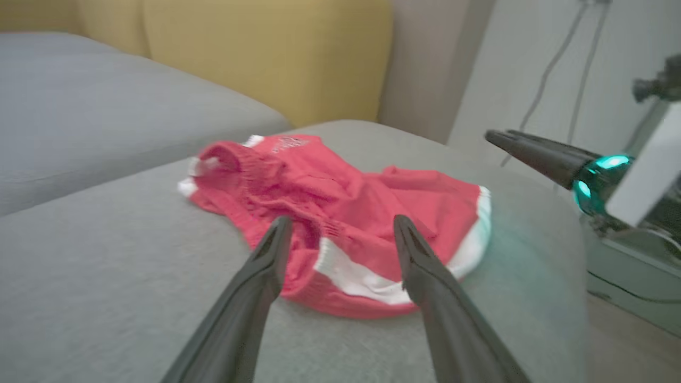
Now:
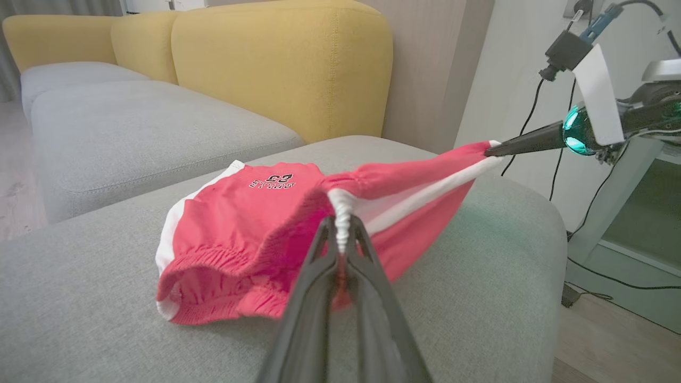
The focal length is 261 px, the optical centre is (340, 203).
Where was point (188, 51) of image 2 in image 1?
[162, 21]
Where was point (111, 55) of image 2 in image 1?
[78, 25]
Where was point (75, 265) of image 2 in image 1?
out of view
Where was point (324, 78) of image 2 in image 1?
[315, 53]
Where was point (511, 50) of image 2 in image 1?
[515, 32]
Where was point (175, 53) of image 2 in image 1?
[148, 23]
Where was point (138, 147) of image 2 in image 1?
[93, 128]
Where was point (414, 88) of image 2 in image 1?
[412, 69]
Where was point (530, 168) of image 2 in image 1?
hidden
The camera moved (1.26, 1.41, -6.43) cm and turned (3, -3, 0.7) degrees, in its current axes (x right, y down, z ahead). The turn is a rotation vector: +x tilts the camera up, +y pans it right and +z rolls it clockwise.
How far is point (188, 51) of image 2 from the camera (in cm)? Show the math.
In image 1: (162, 21)
Lens distortion: too large to triangulate
Depth ≈ 115.7 cm
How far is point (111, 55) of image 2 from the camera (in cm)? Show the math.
In image 1: (78, 25)
Lens distortion: too large to triangulate
Depth ≈ 191.9 cm
